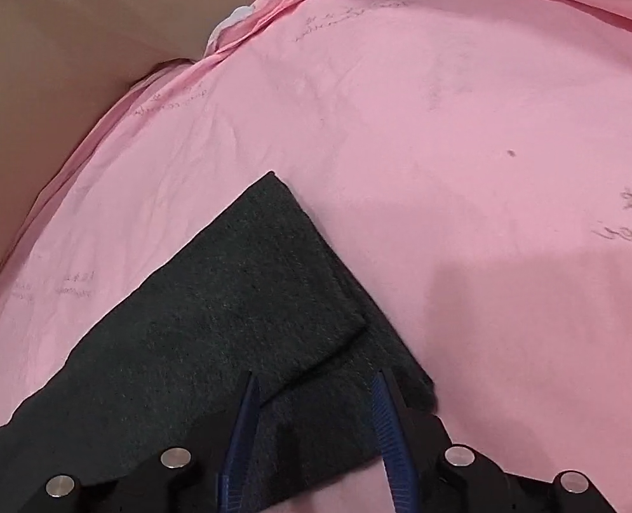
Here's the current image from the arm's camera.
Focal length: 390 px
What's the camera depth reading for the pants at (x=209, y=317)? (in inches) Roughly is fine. 7 inches
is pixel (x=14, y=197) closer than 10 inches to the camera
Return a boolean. False
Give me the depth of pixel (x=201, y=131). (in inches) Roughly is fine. 12 inches
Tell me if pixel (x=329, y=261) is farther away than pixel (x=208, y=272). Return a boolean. False
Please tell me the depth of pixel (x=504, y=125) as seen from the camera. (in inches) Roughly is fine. 6 inches
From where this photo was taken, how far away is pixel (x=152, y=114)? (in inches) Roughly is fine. 15 inches
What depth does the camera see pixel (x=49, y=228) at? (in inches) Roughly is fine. 17 inches
